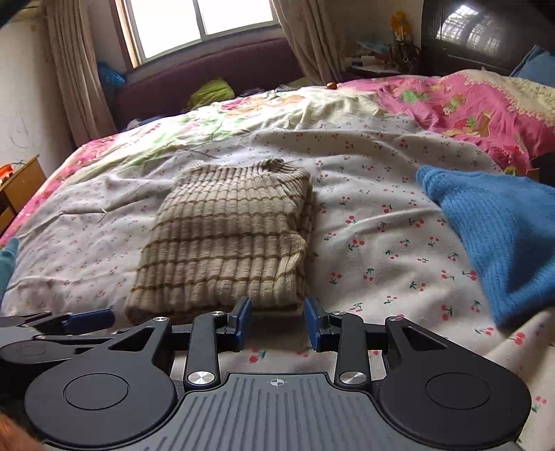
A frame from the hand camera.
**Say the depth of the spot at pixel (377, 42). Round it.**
about 144 centimeters

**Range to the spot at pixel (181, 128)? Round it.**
about 82 centimeters

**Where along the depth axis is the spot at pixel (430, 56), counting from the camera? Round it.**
about 88 centimeters

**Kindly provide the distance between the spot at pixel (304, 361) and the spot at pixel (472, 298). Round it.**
about 16 centimeters

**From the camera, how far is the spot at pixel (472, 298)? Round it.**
about 18 centimeters

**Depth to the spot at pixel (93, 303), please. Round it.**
about 26 centimeters

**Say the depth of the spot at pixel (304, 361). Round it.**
about 17 centimeters

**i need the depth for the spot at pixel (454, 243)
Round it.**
about 23 centimeters

